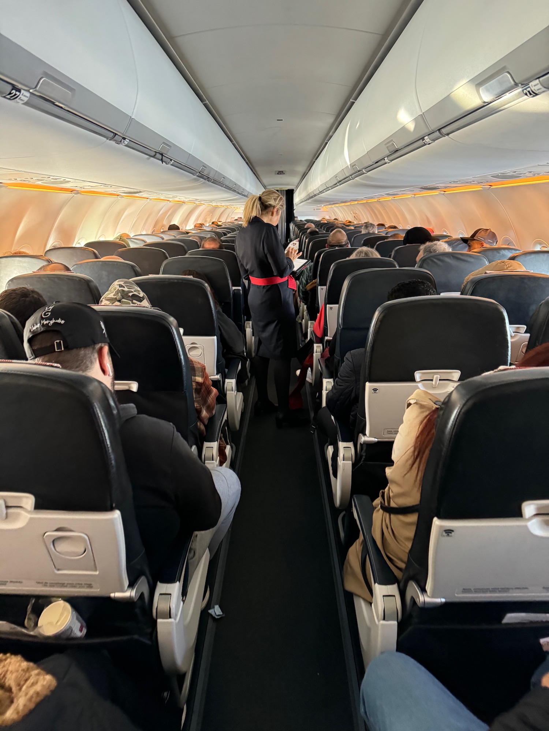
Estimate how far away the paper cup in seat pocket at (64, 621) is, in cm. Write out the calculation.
Edge pixels: (36, 629), (86, 628)
Physical size ≈ 13.6 cm
Size in the image = sqrt((86 - 36)^2 + (629 - 628)^2) = 50 px
Focal length ≈ 420 px
Depth = focal length * physical size / size in the image = 420 * 13.6 / 50 = 114.2 cm
